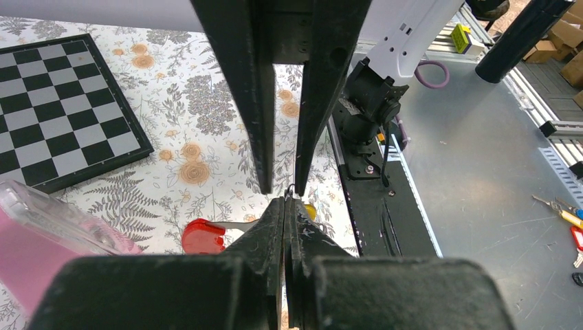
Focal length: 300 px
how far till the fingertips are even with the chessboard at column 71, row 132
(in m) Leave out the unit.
0.238
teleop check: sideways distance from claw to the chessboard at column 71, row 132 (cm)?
left 32.7
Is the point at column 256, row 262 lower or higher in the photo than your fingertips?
lower
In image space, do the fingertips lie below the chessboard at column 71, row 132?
yes
